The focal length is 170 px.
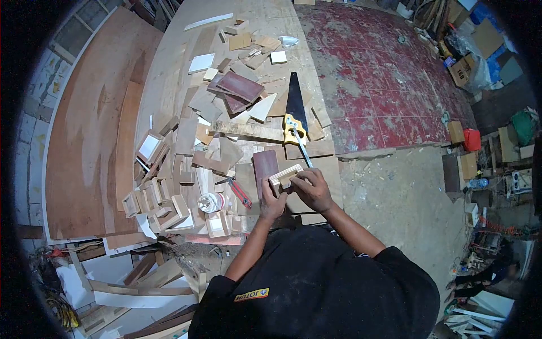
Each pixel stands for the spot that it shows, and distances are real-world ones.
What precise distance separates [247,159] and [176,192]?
384mm

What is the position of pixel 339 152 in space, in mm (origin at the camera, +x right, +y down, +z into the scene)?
(481, -189, 1363)

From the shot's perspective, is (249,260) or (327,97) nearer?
(249,260)

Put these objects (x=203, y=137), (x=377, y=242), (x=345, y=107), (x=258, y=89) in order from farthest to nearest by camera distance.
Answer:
(x=345, y=107) → (x=203, y=137) → (x=258, y=89) → (x=377, y=242)

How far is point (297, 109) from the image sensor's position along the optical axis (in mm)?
765

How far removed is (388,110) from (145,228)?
2.133 metres

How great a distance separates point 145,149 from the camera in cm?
64.9

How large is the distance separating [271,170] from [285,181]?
0.235m

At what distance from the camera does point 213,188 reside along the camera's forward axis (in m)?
0.736

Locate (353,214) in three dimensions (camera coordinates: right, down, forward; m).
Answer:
(0.665, 0.356, 1.459)

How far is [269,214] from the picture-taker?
49.8cm

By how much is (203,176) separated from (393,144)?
157.6 centimetres

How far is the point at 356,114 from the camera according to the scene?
1373 mm

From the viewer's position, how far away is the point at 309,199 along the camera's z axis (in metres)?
0.455

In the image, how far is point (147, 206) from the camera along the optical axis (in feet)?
2.133

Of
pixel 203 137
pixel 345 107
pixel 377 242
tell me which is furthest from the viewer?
pixel 345 107

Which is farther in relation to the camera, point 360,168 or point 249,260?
point 360,168

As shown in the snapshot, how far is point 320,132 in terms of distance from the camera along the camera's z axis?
756mm

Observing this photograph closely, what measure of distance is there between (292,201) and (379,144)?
112.5 cm

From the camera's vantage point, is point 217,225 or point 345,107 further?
point 345,107

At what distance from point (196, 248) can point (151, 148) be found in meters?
1.150

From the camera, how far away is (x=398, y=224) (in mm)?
1392

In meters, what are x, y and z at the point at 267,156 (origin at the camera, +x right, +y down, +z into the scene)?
(-0.053, -0.079, 0.722)
